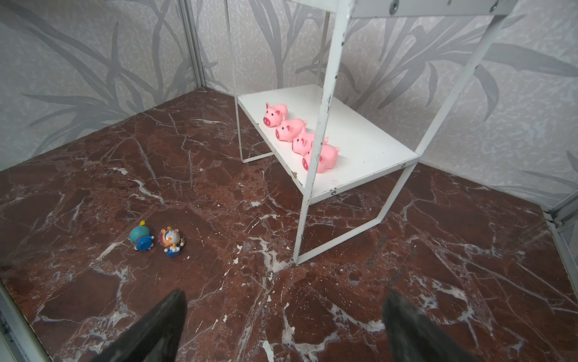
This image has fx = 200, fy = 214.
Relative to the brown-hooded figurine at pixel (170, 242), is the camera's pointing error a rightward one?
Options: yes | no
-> yes
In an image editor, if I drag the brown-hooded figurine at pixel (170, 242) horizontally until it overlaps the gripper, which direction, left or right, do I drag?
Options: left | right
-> right
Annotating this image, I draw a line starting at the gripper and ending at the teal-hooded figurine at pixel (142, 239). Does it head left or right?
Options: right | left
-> left
